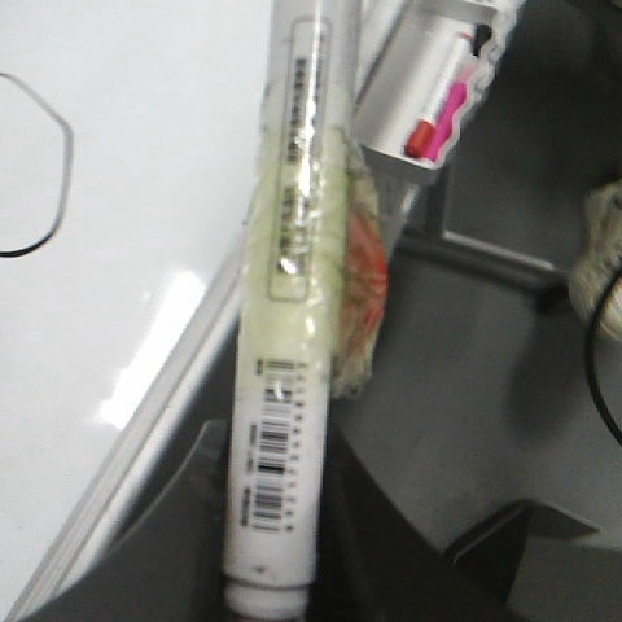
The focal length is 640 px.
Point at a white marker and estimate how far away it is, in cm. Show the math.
Location: (294, 246)
Endpoints: (243, 305), (337, 312)
Span in pixels = sqrt((337 - 243)^2 + (312 - 305)^2) = 94 px
Real span: about 1.4 cm
Depth = focal length * real span / span in pixels = 640 * 1.4 / 94 = 9.5 cm
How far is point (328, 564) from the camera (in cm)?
8.3
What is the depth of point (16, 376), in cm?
26.1
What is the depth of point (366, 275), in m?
0.121
